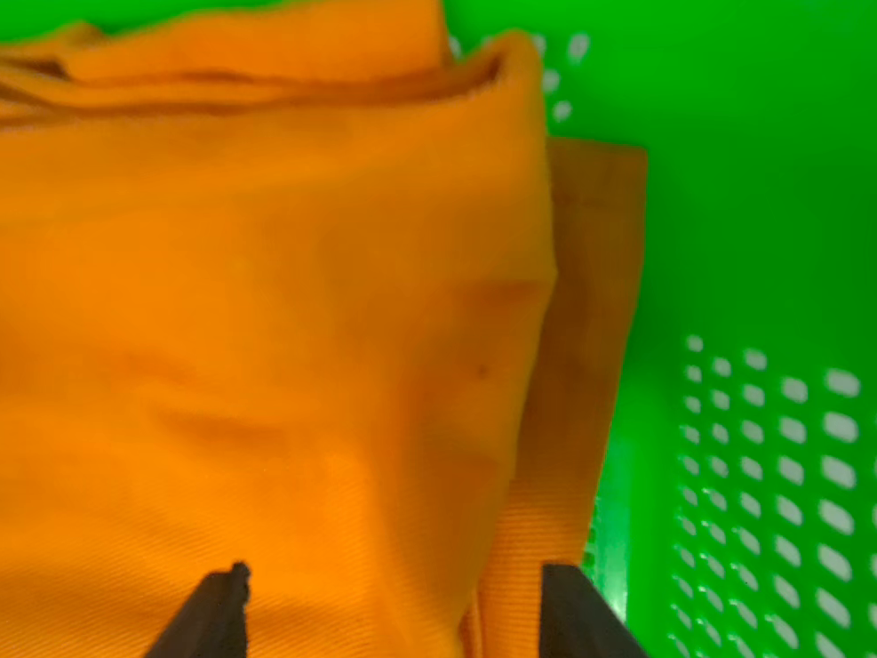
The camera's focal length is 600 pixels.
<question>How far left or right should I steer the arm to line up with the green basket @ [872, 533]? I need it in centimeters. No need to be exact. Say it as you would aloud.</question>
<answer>right nine centimetres</answer>
